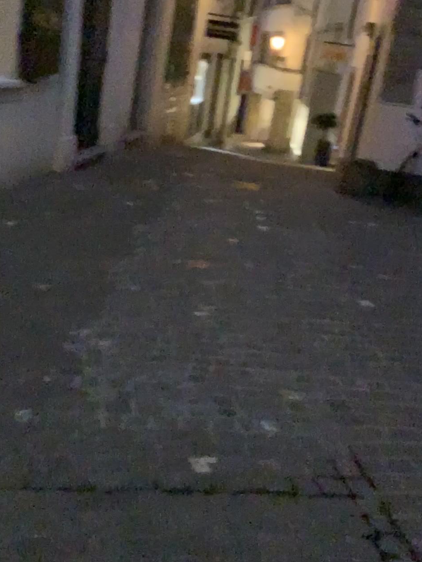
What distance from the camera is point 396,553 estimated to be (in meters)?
2.22

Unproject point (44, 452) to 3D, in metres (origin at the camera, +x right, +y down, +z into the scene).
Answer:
(-0.55, 0.57, 2.40)

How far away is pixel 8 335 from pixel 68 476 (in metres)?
1.12

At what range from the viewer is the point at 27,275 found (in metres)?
4.05

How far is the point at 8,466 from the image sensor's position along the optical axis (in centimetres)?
229

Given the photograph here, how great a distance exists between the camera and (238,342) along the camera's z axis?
364 centimetres

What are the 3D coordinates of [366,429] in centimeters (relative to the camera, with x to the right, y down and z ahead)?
(63, 61, 295)

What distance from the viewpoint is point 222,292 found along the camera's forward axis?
171 inches

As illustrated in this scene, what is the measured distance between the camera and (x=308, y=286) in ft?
15.5

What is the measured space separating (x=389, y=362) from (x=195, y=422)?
1302mm

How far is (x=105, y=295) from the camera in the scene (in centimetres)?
396

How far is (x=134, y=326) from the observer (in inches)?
142

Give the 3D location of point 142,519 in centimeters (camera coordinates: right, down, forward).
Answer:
(-20, 71, 215)

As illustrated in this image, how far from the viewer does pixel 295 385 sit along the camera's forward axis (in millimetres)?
3260
